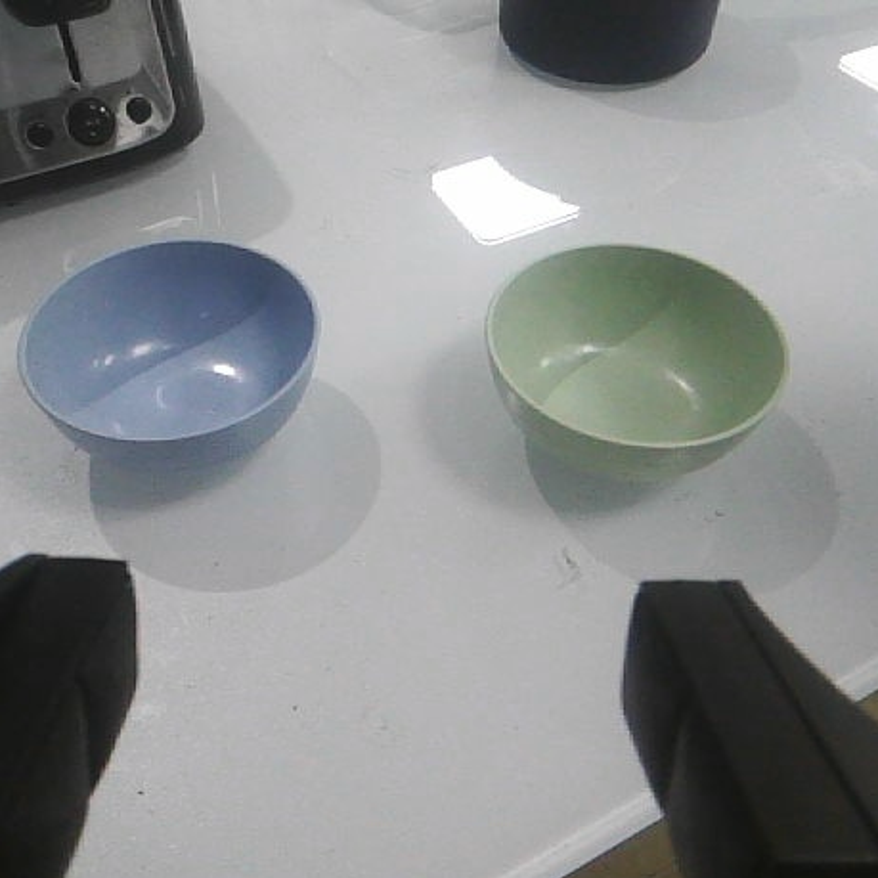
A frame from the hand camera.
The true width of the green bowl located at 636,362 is 13 cm.
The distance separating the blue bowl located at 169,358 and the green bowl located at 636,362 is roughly 24 cm.
